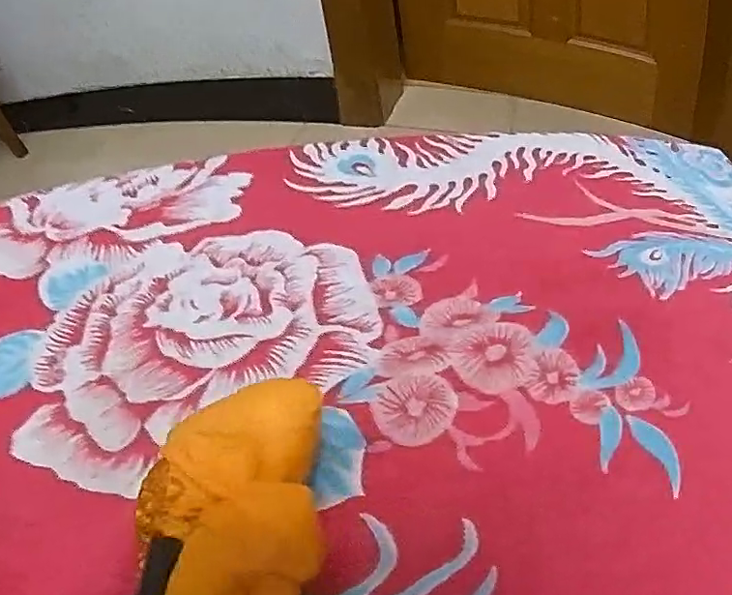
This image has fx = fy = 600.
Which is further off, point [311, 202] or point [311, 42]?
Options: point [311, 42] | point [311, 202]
point [311, 42]
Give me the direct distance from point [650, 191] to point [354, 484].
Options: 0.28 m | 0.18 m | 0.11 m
0.18 m
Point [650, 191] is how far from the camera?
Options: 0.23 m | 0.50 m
0.23 m
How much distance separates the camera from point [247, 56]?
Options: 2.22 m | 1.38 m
1.38 m
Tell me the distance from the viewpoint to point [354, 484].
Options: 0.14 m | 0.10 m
0.14 m
